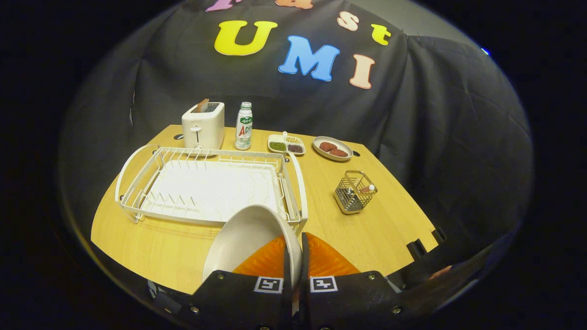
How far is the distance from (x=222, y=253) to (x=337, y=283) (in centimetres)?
18.7

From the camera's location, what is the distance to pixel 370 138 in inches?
42.65

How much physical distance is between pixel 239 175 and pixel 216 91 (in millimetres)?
593

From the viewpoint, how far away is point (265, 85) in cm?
75.5

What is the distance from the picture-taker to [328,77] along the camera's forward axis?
81.3 cm

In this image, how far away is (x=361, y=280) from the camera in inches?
2.20

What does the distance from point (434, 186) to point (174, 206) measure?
1193 millimetres

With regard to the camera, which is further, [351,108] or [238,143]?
[351,108]

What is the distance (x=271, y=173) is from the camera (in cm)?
46.9

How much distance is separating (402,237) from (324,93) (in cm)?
90.5

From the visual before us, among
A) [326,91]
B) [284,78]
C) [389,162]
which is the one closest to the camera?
[284,78]

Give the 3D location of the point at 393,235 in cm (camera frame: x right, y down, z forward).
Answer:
(26.6, 21.3, 33.2)

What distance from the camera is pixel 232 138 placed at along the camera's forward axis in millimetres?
631

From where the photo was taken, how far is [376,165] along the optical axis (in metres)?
0.658

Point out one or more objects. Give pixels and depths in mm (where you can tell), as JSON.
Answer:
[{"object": "dish rack", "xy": [209, 185], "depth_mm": 378}, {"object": "bottle", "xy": [243, 126], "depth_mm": 507}, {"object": "divided dish", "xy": [286, 144], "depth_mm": 651}, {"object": "white toaster", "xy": [203, 125], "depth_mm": 413}, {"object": "oval dish", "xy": [332, 148], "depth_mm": 693}, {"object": "light wooden tabletop", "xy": [167, 249]}]

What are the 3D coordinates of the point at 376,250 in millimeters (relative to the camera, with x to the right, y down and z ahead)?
(193, 228, 291)

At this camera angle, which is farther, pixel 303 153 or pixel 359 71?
pixel 359 71

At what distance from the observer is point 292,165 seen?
1.770ft
